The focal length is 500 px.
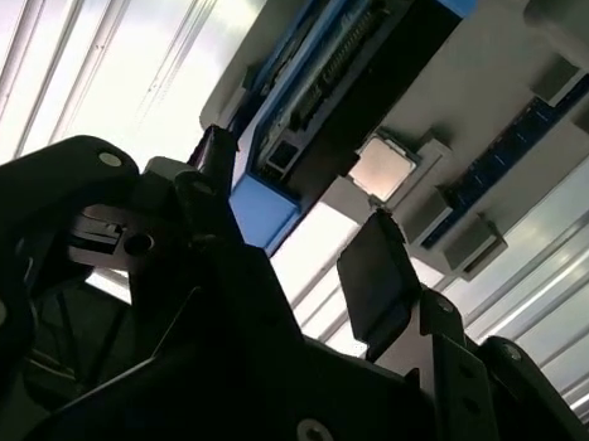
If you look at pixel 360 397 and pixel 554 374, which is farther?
pixel 554 374

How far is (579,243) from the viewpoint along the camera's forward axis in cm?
35.4

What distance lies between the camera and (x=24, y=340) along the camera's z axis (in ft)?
0.197

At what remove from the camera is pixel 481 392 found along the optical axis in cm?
9.0

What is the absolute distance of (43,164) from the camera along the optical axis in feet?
0.295

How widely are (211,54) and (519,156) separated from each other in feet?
0.598

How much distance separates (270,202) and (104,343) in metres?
1.382

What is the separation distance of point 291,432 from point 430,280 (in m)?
0.324

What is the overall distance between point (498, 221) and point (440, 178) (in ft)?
0.177

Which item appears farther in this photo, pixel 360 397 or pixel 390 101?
pixel 390 101

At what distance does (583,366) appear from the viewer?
41.4cm

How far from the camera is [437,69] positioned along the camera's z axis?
28.4 centimetres

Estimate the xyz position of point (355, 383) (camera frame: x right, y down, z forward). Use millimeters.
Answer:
(10, 28, 88)

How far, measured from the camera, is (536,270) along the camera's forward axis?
36.5 cm

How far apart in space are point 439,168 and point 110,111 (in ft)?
0.670

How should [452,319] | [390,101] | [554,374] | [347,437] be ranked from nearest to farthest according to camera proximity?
[347,437] → [452,319] → [390,101] → [554,374]

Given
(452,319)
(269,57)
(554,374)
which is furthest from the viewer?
(554,374)

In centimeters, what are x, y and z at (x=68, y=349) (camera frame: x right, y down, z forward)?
(-66.4, 38.1, 142.7)

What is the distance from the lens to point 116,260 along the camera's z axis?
10.0 cm

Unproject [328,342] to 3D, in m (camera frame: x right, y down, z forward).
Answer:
(0.027, 0.097, 0.402)

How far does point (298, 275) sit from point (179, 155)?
123 mm

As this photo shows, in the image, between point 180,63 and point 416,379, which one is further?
point 180,63

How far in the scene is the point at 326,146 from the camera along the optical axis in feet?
0.487
